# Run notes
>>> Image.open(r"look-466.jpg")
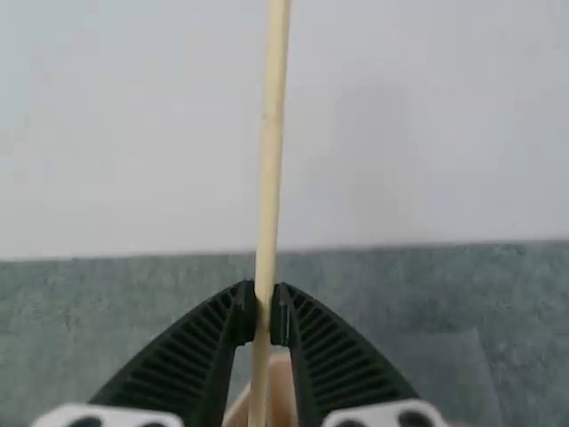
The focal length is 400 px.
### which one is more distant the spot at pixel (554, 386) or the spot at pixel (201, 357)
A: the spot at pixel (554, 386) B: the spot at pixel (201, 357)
A: the spot at pixel (554, 386)

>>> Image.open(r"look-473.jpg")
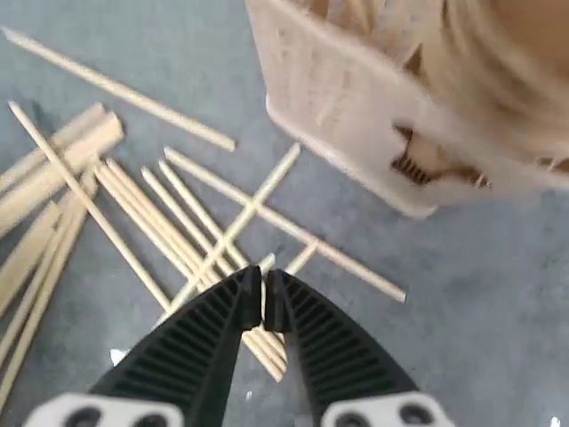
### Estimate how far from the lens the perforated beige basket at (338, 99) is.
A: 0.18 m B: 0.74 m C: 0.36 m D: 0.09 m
A: 0.18 m

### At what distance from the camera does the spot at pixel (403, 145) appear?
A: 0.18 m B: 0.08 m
A: 0.18 m

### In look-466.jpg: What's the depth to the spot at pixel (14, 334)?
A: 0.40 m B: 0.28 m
A: 0.40 m

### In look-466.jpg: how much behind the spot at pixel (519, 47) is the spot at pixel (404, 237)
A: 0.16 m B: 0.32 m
A: 0.16 m

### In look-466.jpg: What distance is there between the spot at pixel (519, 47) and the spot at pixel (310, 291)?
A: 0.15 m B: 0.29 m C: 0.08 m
B: 0.29 m

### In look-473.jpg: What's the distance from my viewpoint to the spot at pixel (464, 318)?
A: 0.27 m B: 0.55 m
A: 0.27 m

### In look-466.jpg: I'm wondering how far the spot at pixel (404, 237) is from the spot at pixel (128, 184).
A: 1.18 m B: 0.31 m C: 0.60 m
B: 0.31 m

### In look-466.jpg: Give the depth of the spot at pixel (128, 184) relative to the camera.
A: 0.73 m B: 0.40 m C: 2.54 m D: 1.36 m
B: 0.40 m

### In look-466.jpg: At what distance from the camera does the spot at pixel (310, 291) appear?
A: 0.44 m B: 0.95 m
A: 0.44 m

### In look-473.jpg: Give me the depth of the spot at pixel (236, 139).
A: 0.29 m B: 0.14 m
A: 0.29 m

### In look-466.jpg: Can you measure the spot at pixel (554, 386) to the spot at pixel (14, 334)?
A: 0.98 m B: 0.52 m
B: 0.52 m

